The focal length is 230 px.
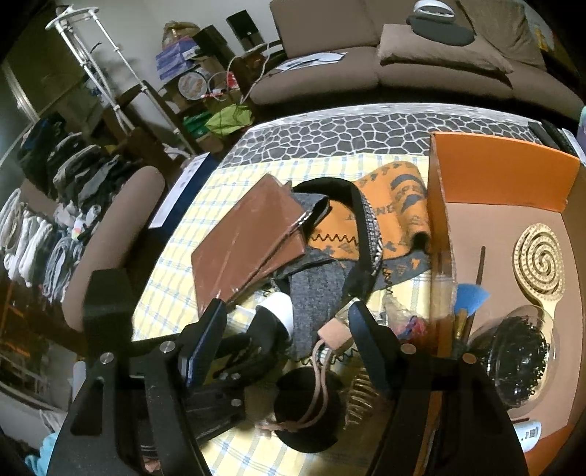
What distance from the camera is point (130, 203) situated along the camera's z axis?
69.0 centimetres

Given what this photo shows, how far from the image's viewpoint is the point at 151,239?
72.5cm

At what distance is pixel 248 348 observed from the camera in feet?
0.641

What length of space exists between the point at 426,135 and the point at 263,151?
32.2 centimetres

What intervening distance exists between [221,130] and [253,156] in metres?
0.933

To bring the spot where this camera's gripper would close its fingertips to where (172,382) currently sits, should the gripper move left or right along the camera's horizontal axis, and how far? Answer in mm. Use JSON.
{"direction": "left", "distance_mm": 37}

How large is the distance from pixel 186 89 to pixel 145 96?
30.7 centimetres

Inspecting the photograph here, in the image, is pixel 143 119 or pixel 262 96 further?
pixel 143 119

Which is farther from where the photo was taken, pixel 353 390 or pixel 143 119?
pixel 143 119

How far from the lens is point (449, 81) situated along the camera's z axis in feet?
1.639

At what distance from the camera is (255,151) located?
0.456 meters

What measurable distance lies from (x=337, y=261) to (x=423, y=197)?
11.6 centimetres

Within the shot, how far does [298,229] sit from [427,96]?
858 mm

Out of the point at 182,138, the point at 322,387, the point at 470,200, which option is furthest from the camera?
the point at 182,138

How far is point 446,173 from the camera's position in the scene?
0.185 metres

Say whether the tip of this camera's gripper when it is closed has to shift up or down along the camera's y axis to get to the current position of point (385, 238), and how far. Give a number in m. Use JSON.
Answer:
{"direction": "up", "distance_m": 0.041}

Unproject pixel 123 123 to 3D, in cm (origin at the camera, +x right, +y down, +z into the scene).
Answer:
(-80.1, -58.2, 76.8)

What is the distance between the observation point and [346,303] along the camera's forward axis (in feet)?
0.618

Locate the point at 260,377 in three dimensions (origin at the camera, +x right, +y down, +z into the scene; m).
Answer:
(-0.022, 0.109, 0.160)

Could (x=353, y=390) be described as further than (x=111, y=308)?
Yes

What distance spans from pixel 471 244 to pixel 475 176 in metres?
0.073

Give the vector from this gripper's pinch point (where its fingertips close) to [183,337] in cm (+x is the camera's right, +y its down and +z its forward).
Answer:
(-4.2, 0.1, -5.3)

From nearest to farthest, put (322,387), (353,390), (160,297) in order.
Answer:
(353,390), (322,387), (160,297)

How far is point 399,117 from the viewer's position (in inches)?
13.75

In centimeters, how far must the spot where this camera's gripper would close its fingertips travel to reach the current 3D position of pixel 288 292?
8.2

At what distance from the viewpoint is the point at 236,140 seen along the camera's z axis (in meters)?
1.259

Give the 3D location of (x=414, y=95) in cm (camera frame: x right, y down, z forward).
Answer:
(49.2, -57.5, 63.7)
